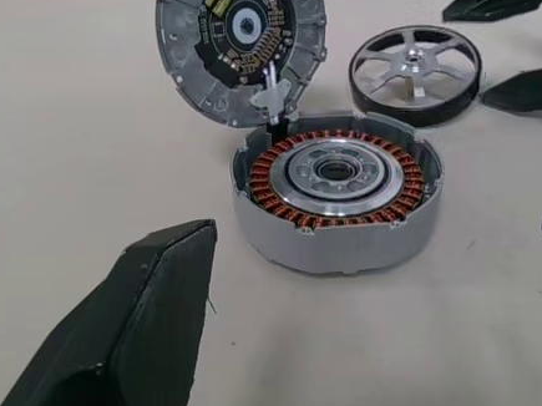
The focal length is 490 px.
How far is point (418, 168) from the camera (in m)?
0.208
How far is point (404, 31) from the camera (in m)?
0.300
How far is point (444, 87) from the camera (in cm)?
28.1
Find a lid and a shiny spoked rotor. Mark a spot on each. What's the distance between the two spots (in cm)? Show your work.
Lid: at (241, 6), depth ≈ 19.9 cm
Shiny spoked rotor: at (415, 75), depth ≈ 27.9 cm
Offset across the image ≈ 8.6 cm
Depth offset = 27.9 − 19.9 = 8.0 cm
Straight-line distance = √(offset across the image² + depth offset²) = √(8.6² + 8.0²) = 11.7 cm
